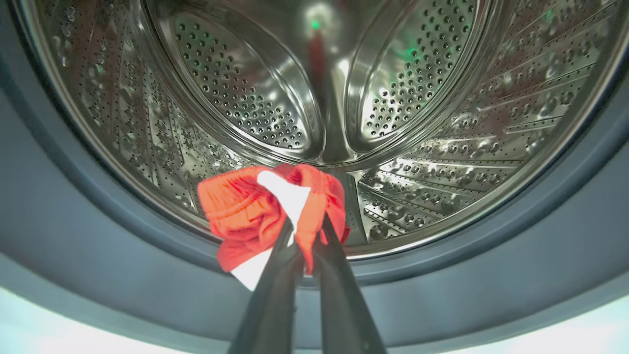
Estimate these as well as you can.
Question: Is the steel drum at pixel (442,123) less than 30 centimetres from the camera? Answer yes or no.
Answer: No

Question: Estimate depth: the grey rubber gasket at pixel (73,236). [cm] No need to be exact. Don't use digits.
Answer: Twelve centimetres

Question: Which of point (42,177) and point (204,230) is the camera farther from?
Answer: Point (204,230)

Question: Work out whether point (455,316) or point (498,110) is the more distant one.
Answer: Point (498,110)

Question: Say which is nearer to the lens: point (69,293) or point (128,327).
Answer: Point (69,293)

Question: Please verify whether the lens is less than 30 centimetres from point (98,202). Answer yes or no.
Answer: Yes

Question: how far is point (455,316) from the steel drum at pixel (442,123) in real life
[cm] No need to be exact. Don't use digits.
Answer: Thirty-two centimetres

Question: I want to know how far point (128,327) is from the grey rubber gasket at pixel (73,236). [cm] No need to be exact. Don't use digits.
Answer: Six centimetres

